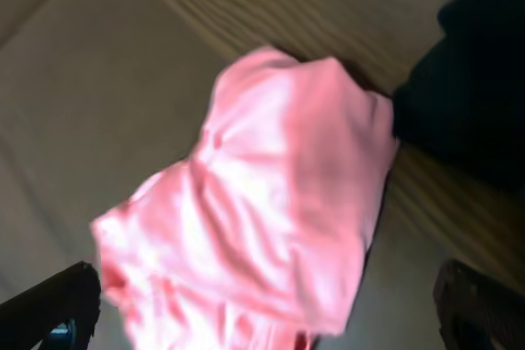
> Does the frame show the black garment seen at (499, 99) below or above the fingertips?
above
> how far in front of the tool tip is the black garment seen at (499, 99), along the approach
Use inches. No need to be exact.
5 in
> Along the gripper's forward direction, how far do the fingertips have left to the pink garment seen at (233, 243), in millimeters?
92 mm
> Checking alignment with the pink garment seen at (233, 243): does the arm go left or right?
left
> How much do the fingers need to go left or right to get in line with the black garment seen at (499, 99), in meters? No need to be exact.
0.14 m to the right
